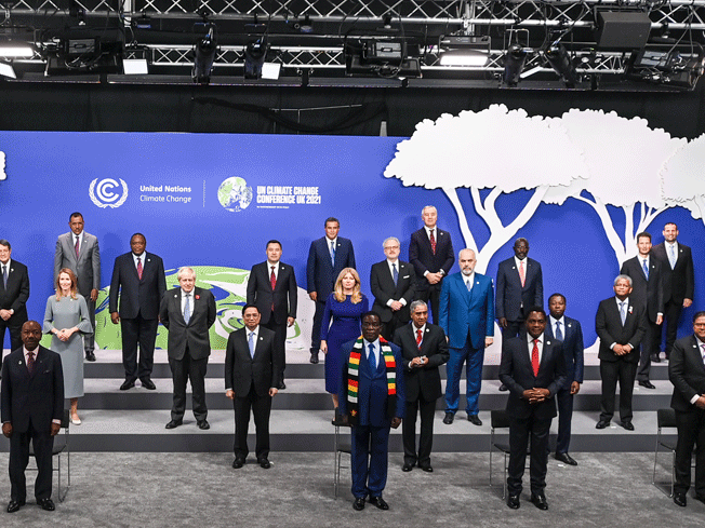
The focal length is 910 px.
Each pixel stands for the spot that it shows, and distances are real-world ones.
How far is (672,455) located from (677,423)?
1.65 metres

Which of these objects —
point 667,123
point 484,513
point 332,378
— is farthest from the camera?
point 667,123

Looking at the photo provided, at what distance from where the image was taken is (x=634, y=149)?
11063 millimetres

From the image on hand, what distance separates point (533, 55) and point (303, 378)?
4.29m

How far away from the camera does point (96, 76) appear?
10.6 m

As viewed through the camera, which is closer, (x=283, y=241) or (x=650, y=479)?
(x=650, y=479)

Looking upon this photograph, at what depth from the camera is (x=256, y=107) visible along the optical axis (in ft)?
36.2

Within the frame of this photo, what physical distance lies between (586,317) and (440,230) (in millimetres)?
2387

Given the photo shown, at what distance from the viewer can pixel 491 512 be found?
21.3ft

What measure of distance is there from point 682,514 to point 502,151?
5.25 meters

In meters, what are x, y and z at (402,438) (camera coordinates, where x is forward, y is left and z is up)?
(7.70, -0.41, -1.47)

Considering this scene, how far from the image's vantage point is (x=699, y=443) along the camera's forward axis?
6.79 m

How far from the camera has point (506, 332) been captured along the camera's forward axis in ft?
28.3

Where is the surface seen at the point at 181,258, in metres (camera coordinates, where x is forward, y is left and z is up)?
(10.30, 1.98, 0.06)

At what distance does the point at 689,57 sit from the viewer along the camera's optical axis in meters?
9.79

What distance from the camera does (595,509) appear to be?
665 centimetres

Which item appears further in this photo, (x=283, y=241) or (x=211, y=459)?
(x=283, y=241)

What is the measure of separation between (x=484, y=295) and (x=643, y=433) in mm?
1845

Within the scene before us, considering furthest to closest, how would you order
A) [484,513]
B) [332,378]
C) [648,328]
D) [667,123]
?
1. [667,123]
2. [648,328]
3. [332,378]
4. [484,513]

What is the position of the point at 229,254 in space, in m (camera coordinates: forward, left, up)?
(10.39, 1.43, 0.11)

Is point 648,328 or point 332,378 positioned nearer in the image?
point 332,378

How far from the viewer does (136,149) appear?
10.1m

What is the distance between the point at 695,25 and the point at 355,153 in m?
3.75
